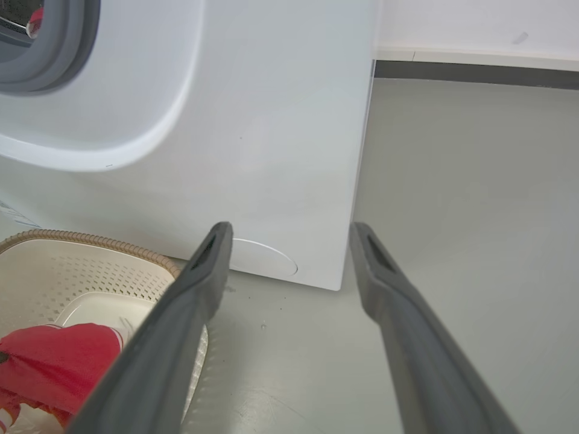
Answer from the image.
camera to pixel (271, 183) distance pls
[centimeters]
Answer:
Approx. 24.0 centimeters.
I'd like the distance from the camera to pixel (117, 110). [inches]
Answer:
Approx. 9.4 inches.
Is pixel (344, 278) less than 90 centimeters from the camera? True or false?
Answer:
True.
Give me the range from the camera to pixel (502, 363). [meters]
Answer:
Approx. 0.366 meters.
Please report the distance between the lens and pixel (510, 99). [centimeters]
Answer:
Approx. 64.2 centimeters.
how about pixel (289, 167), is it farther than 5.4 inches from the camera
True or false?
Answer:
True.
